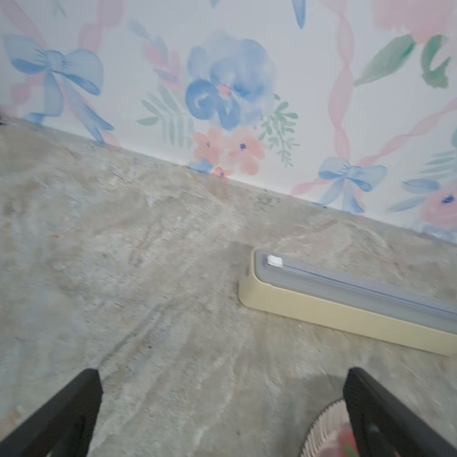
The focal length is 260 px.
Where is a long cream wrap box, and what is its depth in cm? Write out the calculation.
Pixel: (359, 302)
Edge pixels: (354, 333), (368, 284)
Size in pixels = √((368 − 354)² + (333 − 284)²) = 51 px
Physical size ≈ 6.8 cm
Distance = focal length × physical size ÷ size in pixels = 260 × 6.8 ÷ 51 = 34.7 cm
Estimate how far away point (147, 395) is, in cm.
24.6
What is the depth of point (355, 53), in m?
0.392
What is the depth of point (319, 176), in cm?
54.2
